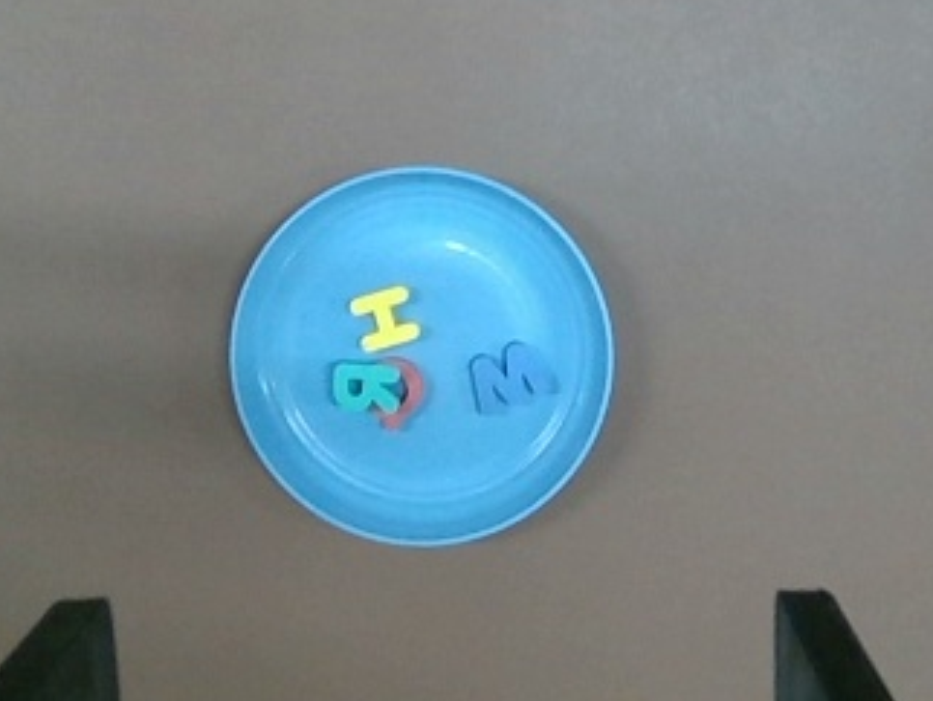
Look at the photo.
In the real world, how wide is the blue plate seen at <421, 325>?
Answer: 19.8 cm
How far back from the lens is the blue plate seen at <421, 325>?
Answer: 59.3 cm
